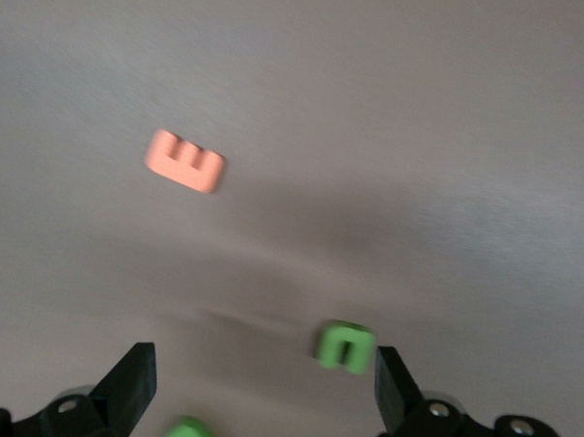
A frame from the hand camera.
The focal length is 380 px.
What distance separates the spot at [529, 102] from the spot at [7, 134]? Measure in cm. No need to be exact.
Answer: around 26 cm
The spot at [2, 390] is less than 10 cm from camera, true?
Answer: no
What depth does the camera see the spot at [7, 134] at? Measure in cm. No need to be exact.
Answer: around 18 cm
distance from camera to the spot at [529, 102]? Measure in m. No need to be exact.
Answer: around 0.19 m
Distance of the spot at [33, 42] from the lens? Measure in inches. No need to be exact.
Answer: around 7 in
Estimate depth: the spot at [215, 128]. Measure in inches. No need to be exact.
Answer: around 7 in
